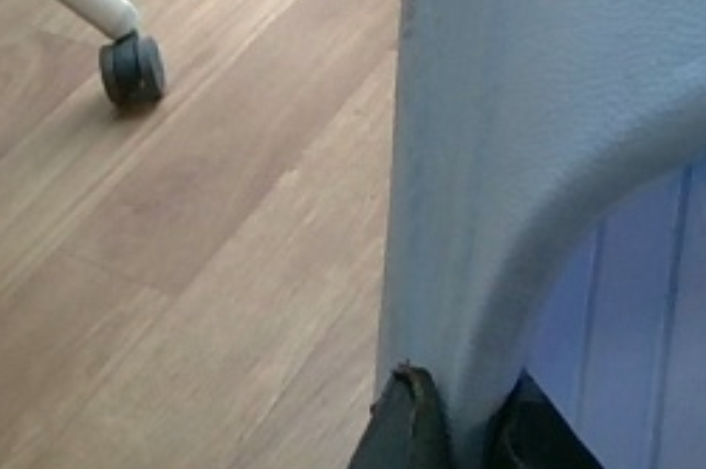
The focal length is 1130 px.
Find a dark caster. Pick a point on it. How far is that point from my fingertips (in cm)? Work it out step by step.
Where the fingertips would meet: at (444, 399), depth ≈ 10.2 cm
Dark caster: at (134, 66), depth ≈ 91.7 cm
Forward = object depth - fingertip depth = 91.7 - 10.2 = 81.5 cm
Right of the fingertips ≈ -18.1 cm
Down from the fingertips ≈ -9.9 cm
Distance = sqrt(forward^2 + right^2 + down^2) = sqrt(81.5^2 + (-18.1)^2 + (-9.9)^2) = 84.1 cm
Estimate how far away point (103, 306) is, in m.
0.78
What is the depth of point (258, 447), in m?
0.67
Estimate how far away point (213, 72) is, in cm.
96.0
